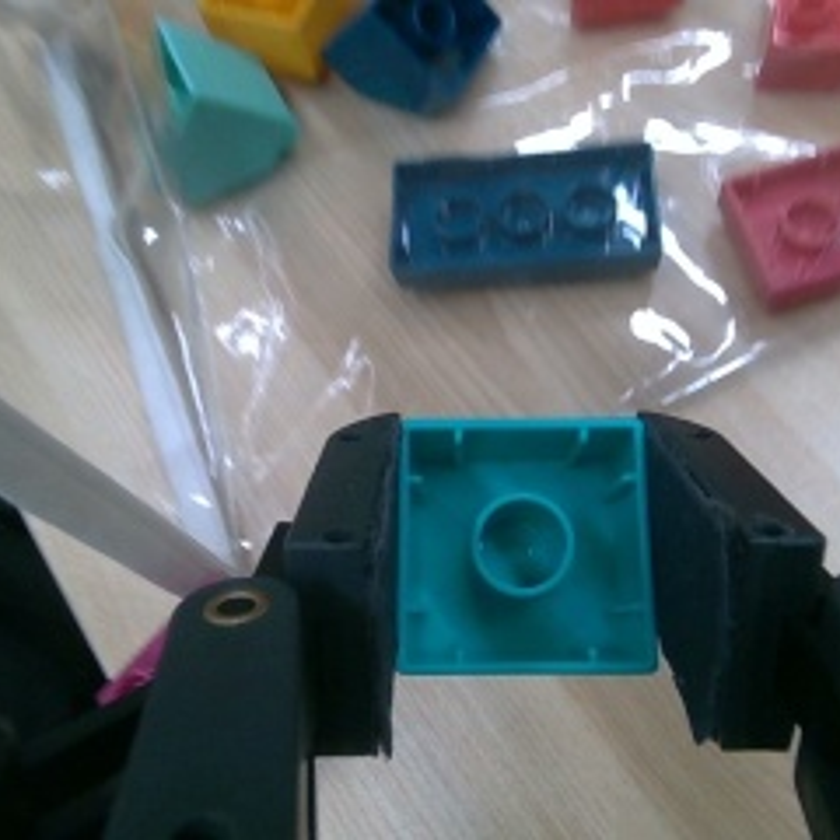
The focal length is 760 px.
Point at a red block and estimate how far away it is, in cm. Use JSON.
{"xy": [813, 225], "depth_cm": 17.4}
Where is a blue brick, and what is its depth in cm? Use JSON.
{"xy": [523, 218], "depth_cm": 18.6}
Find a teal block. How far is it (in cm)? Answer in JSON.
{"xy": [523, 537], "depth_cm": 9.6}
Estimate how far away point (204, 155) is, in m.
0.20
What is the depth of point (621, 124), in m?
0.20
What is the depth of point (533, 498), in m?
0.09
